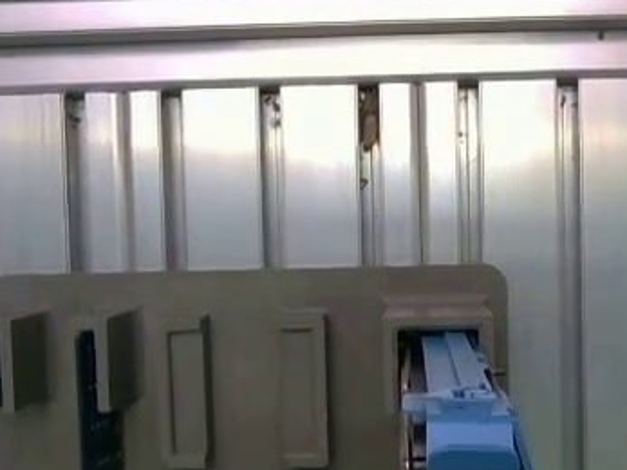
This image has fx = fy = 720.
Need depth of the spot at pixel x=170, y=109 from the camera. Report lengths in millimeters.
304 millimetres
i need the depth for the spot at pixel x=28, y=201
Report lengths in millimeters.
311 millimetres
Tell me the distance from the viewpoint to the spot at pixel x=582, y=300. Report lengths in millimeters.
278 millimetres
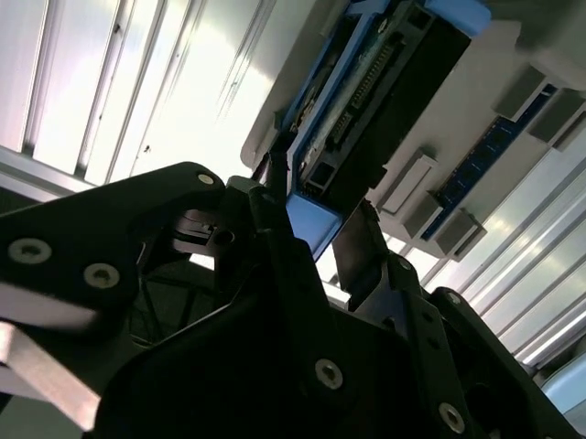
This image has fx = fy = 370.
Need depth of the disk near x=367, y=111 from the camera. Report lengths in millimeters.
117 millimetres
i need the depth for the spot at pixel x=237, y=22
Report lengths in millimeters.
239 millimetres
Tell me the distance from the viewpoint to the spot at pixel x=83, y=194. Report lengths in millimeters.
78 millimetres
